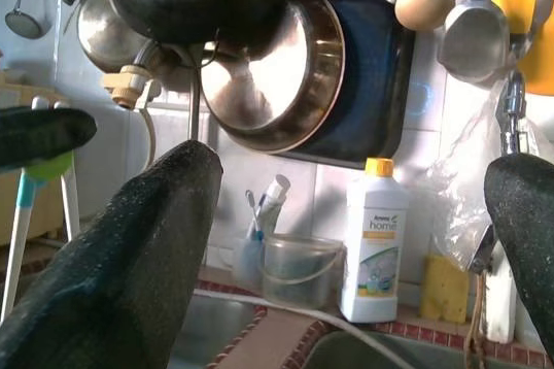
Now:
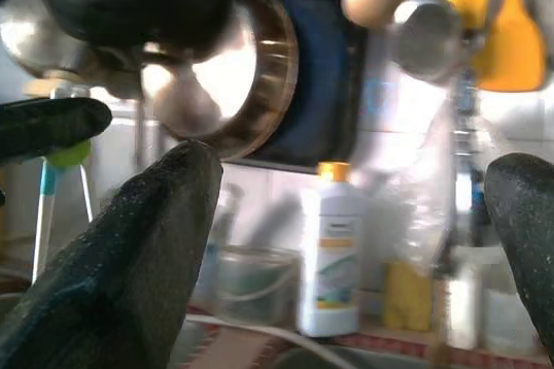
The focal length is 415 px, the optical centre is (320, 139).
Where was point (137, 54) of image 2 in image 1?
[197, 51]
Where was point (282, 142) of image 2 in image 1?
[329, 138]
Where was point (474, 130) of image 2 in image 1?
[520, 132]
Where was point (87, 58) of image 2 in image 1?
[152, 54]
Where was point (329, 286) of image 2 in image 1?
[370, 275]
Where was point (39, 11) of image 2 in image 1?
[110, 11]
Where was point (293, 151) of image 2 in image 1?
[340, 146]
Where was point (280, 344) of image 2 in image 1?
[323, 327]
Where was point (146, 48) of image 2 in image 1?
[206, 47]
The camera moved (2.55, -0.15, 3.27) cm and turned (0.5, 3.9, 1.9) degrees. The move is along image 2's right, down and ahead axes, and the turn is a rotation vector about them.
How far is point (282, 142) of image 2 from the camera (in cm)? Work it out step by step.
In image 1: (329, 138)
Lens distortion: small
Corrected for the turn = (329, 138) rotated by (-0.5, -3.9, -1.9) degrees = (301, 142)
Shift in x = 301 - 282 = 19 px
Pixels from centre = 301 - 320 = -19 px
Depth = (focal length * move right - pixels from centre * move ahead) / shift = (415 * 2.55 - (-19) * 3.27) / 19 = (1058.25 - (-62.13)) / 19 = 1120.38 / 19 = 59.0 cm
